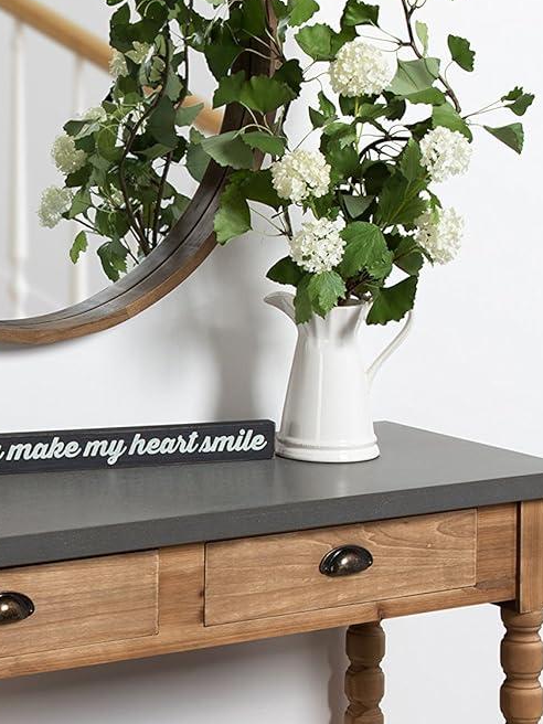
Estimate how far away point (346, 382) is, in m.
2.457
